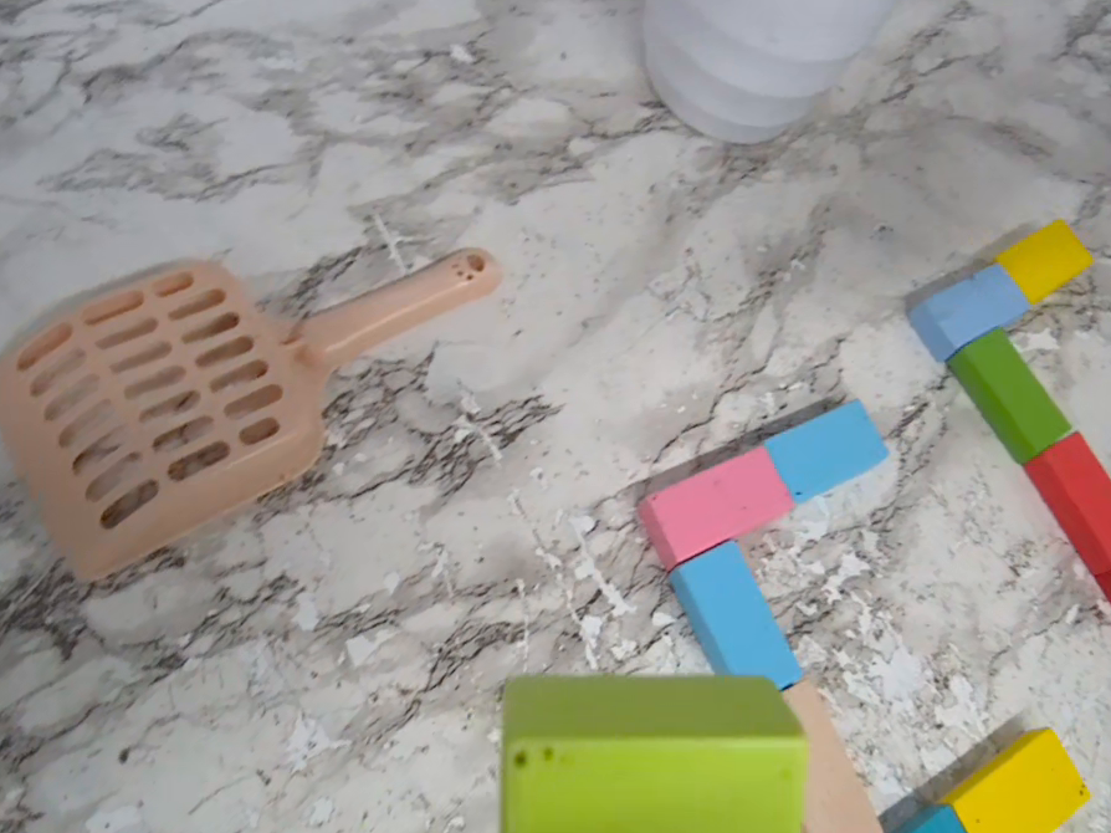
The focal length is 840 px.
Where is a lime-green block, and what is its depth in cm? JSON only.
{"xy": [653, 772], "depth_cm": 8.0}
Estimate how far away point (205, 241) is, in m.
0.345
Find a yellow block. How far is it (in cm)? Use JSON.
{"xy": [1025, 792], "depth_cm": 33.7}
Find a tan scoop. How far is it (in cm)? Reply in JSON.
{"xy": [155, 399], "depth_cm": 29.4}
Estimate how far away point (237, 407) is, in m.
0.300
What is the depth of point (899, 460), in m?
0.399
